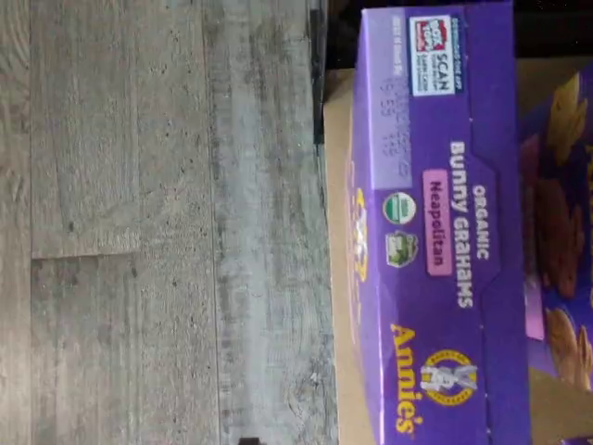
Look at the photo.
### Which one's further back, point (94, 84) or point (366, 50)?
point (94, 84)

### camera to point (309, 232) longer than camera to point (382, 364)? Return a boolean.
true

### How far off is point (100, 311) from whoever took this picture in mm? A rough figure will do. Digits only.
433

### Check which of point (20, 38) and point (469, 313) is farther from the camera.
point (20, 38)

